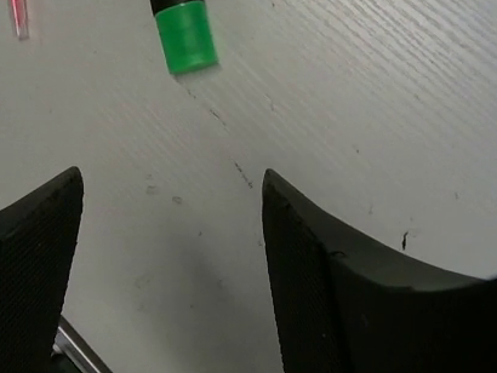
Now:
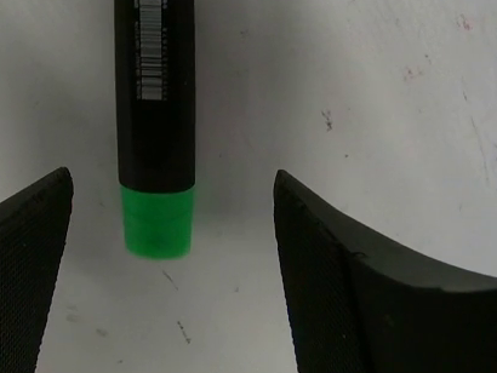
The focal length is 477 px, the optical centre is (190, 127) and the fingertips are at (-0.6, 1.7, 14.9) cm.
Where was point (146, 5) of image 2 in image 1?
out of view
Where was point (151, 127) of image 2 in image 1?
out of view
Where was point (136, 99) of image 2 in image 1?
out of view
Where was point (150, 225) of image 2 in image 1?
[178, 35]
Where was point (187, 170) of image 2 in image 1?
out of view
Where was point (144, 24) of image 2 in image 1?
out of view
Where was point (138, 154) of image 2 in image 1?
out of view
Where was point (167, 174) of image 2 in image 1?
out of view
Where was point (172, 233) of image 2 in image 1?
[197, 38]
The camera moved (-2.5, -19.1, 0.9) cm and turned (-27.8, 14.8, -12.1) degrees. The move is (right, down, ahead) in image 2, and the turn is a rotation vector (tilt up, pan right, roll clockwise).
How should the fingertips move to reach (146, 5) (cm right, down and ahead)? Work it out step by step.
In image 1: out of view, so can't triangulate
Estimated depth ≈ 13.9 cm
Right of the camera = (x − centre x) × depth / focal length = (146 − 190) × 13.9 / 477 = -1.3 cm
Down from the camera = (y − centre y) × depth / focal length = (5 − 127) × 13.9 / 477 = -3.6 cm
From the fingertips = (right, down, depth) − fingertips = (-1.3, -3.6, 13.9) − (-0.6, 1.7, 14.9) = (-0.7, -5.3, -1.0) cm
Between the fingers? no
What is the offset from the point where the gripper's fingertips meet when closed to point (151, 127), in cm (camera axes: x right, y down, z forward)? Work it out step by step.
In image 1: out of view, so can't triangulate
Estimated depth ≈ 15.5 cm
Right of the camera = (x − centre x) × depth / focal length = (151 − 190) × 15.5 / 477 = -1.3 cm
Down from the camera = (y − centre y) × depth / focal length = (127 − 127) × 15.5 / 477 = 0.0 cm
From the fingertips = (right, down, depth) − fingertips = (-1.3, 0.0, 15.5) − (-0.6, 1.7, 14.9) = (-0.7, -1.7, 0.6) cm
Between the fingers? no
